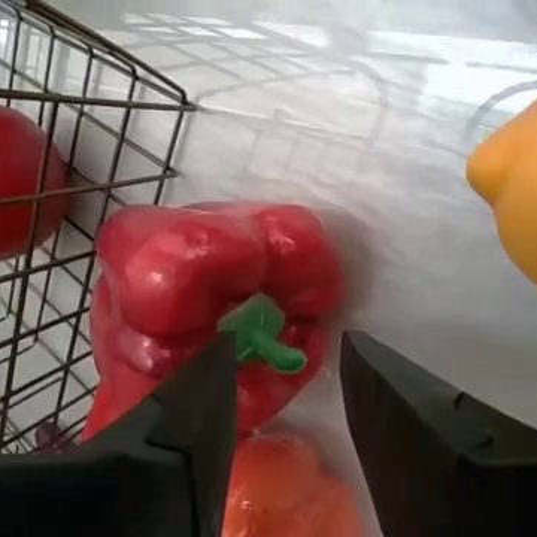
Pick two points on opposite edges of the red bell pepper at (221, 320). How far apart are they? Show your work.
Physical span ≈ 6.9 cm
Edge pixels: (91, 320), (321, 320)
Apparent span = 321 − 91 = 230 px
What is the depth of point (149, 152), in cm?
19.8
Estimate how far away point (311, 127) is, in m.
0.156
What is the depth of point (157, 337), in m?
0.122
